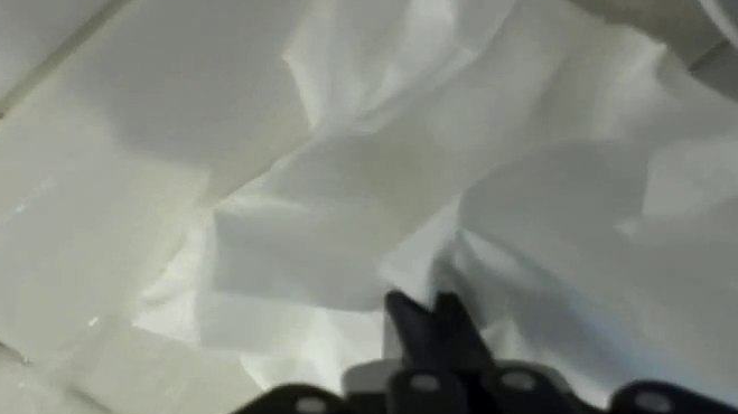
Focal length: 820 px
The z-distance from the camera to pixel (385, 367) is 5.9 inches.
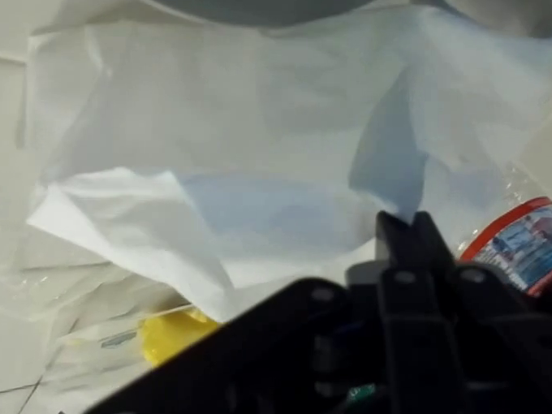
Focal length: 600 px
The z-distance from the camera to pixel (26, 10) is 7.7 inches.
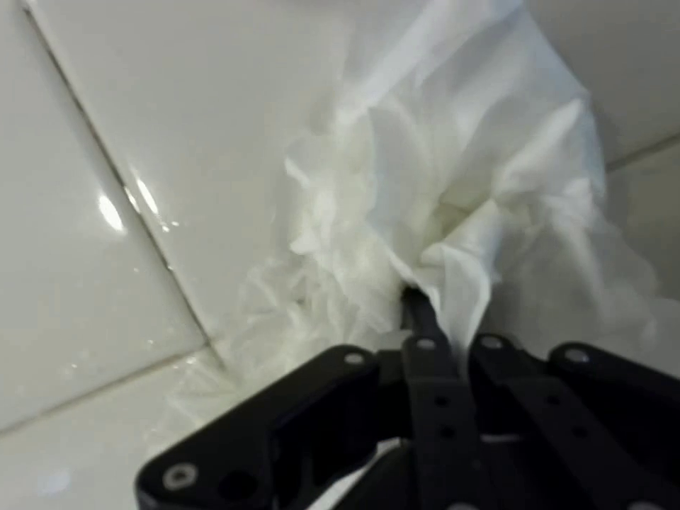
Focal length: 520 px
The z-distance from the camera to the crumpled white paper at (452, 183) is 5.8 inches.
